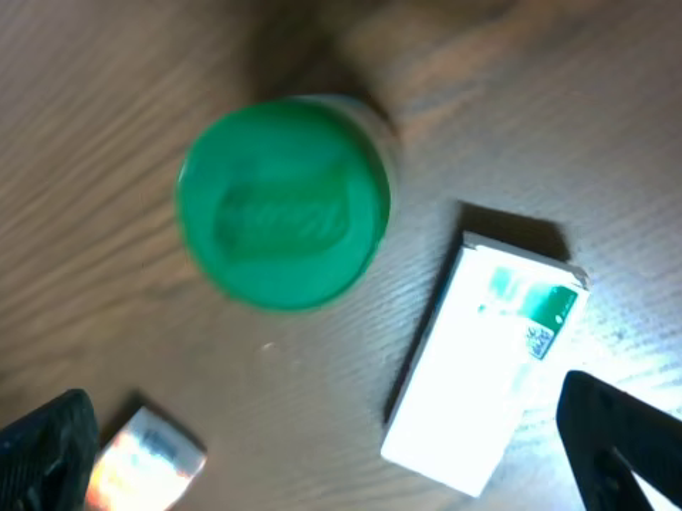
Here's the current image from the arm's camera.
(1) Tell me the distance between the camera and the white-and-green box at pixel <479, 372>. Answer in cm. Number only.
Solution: 21.2
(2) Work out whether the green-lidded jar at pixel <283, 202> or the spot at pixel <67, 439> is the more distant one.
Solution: green-lidded jar at pixel <283, 202>
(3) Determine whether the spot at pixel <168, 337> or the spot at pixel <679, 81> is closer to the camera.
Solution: spot at pixel <679, 81>
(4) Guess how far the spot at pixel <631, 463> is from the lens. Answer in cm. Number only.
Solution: 7.8
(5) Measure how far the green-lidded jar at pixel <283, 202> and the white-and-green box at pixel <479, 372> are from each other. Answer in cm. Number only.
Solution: 13.1
